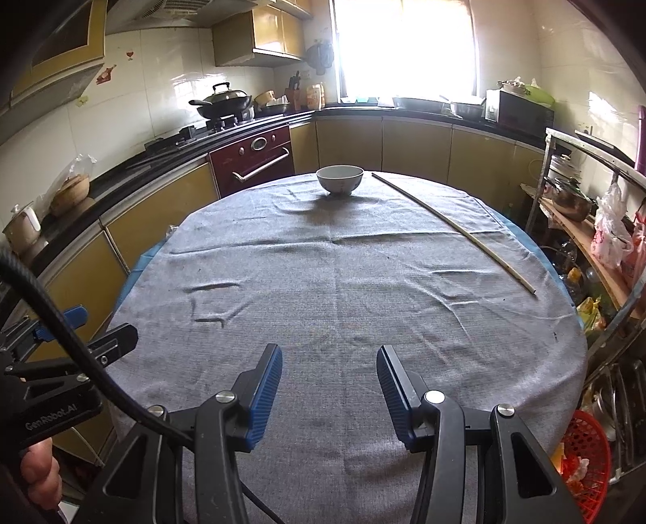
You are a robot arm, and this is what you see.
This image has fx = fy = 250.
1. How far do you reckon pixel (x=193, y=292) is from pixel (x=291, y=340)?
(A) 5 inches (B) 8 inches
(B) 8 inches
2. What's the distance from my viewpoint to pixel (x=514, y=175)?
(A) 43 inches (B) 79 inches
(A) 43 inches
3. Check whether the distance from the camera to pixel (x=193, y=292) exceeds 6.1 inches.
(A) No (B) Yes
(B) Yes
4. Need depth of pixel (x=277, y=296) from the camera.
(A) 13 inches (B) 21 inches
(A) 13 inches
